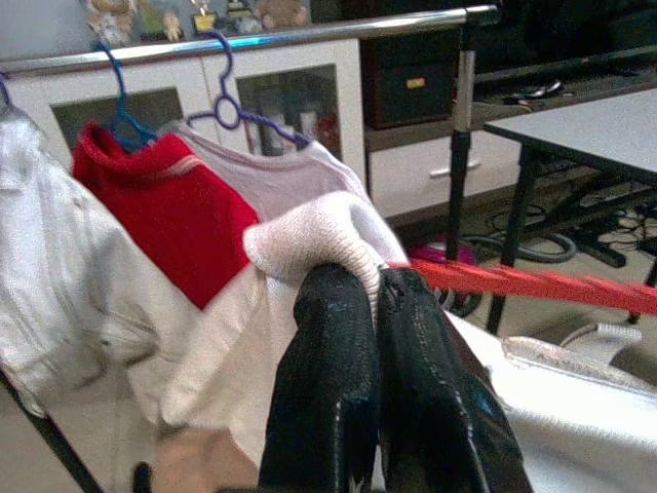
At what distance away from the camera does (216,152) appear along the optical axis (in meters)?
0.491

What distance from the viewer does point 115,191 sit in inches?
17.87

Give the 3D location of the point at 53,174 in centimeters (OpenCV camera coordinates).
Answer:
(-25.8, -6.6, 38.2)

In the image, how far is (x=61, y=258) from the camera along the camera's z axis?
1.175 ft

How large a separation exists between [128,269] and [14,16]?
863 millimetres

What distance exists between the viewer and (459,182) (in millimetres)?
696

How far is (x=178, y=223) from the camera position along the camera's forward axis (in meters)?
0.438

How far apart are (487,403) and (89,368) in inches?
18.20

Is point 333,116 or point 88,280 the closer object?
point 88,280

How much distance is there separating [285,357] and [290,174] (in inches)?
16.03

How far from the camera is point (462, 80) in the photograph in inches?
23.75

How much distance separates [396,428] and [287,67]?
0.934 m

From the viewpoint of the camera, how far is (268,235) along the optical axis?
105mm

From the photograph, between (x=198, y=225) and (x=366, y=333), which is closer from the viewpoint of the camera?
(x=366, y=333)

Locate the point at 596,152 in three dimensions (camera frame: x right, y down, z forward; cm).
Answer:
(38.5, -13.5, 59.6)

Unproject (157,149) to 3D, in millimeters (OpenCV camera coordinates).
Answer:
(-170, -94, 404)

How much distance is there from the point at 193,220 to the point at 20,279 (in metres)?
0.157

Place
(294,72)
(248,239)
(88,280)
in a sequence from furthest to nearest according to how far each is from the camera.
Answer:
(294,72), (88,280), (248,239)

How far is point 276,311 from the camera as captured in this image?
4.46 inches

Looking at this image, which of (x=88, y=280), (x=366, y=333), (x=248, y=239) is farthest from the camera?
(x=88, y=280)

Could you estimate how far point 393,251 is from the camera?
0.330 feet

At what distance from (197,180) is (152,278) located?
10.4cm

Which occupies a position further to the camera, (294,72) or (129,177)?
(294,72)
